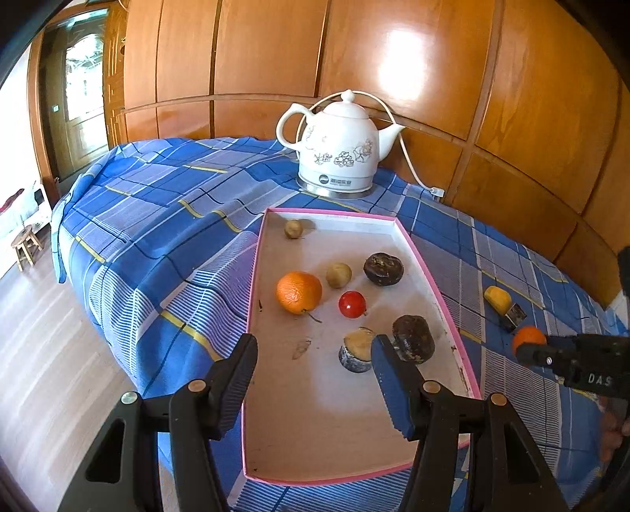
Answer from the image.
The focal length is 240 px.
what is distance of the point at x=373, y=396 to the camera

0.178 m.

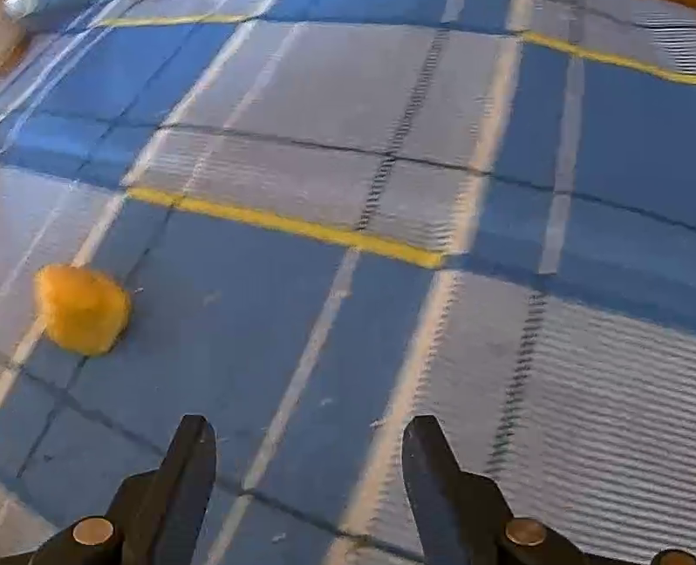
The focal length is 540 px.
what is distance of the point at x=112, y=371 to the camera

0.209 m.

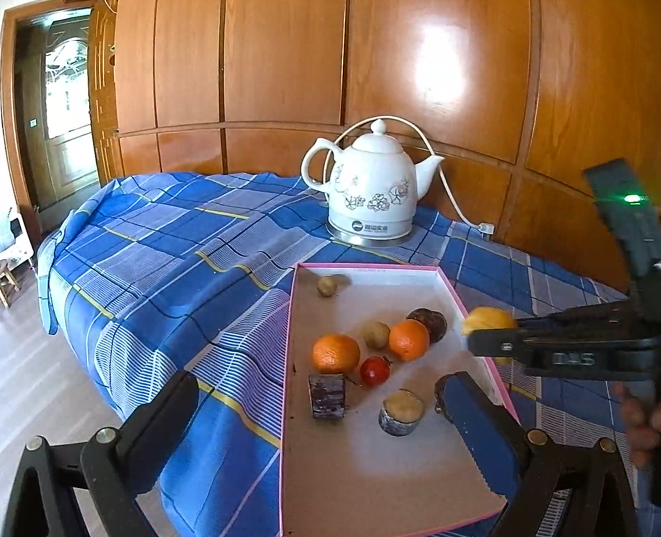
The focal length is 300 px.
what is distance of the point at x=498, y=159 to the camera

0.489 m.

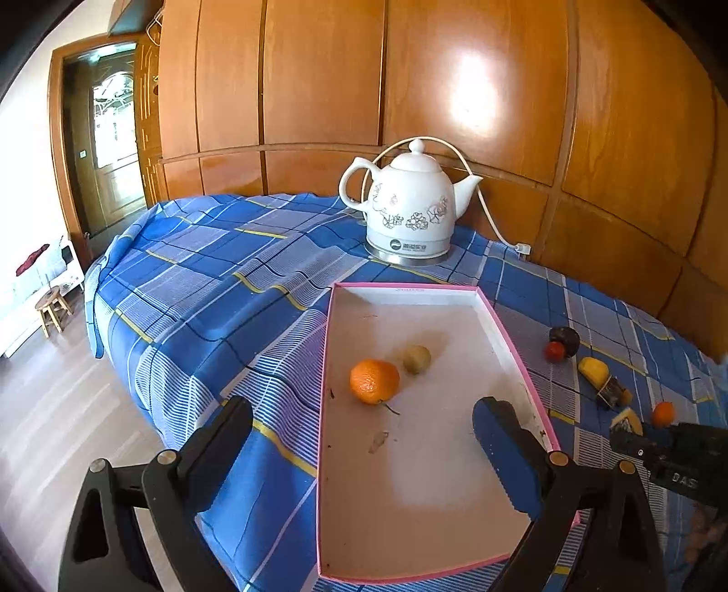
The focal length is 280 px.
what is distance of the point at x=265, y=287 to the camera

0.380 m.

